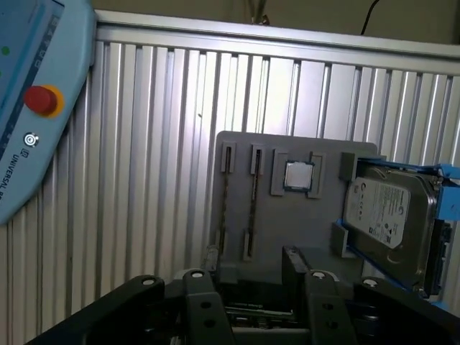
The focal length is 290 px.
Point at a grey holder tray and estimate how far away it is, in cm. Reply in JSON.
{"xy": [288, 222], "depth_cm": 37.1}
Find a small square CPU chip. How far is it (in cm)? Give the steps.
Pixel: (298, 175)
Edge pixels: (296, 190), (300, 161)
Span in the image = √((300 - 296)² + (190 - 161)²) = 29 px
Real span ≈ 3.6 cm
Depth = focal length × real span / span in the image = 290 × 3.6 / 29 = 36.0 cm
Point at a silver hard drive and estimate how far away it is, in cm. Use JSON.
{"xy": [388, 215], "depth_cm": 27.3}
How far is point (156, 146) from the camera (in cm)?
36.5
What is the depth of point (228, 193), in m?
0.36
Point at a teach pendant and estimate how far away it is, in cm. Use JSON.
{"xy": [37, 108], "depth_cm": 30.8}
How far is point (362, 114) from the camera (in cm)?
36.3
